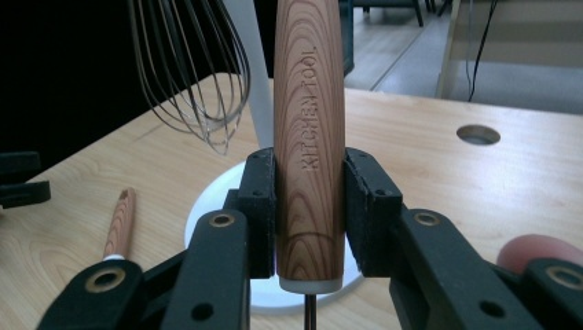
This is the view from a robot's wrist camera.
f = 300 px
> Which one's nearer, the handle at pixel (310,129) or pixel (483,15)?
The handle at pixel (310,129).
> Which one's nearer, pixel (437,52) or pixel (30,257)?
Pixel (30,257).
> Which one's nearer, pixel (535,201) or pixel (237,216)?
Pixel (237,216).
